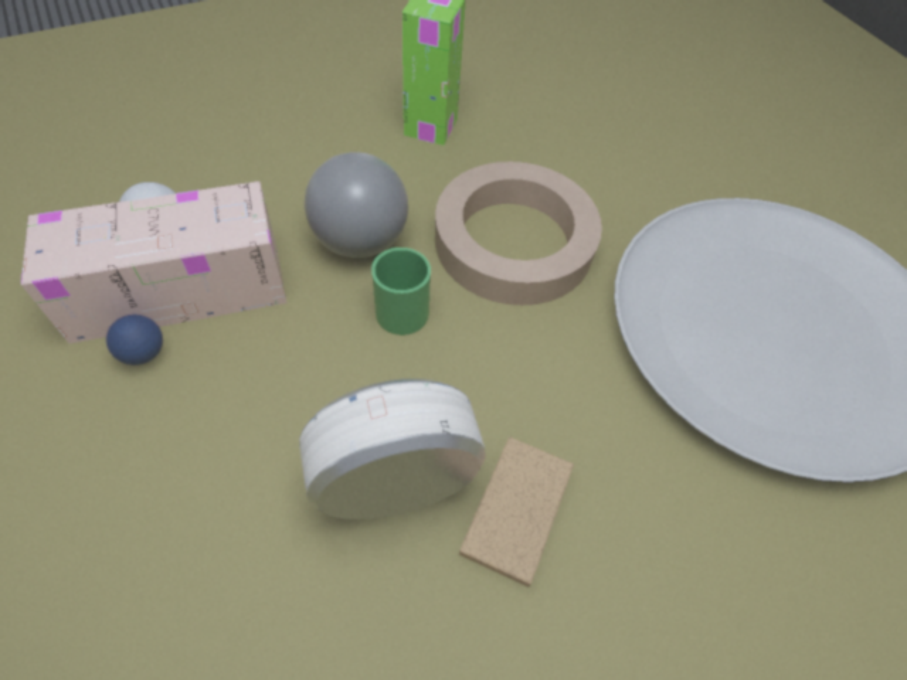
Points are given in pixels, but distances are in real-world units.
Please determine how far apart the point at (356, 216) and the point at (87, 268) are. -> 148 mm
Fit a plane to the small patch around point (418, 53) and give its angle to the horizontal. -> 90 deg
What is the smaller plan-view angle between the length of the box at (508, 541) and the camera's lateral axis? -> 66 deg
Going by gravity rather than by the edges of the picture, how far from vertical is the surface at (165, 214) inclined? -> 90 deg
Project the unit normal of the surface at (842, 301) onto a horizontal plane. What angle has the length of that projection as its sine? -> 0 deg
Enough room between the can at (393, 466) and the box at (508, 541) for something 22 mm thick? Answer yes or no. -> no
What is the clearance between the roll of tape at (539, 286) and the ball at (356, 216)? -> 19 mm
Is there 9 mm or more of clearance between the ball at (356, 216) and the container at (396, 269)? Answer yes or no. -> yes
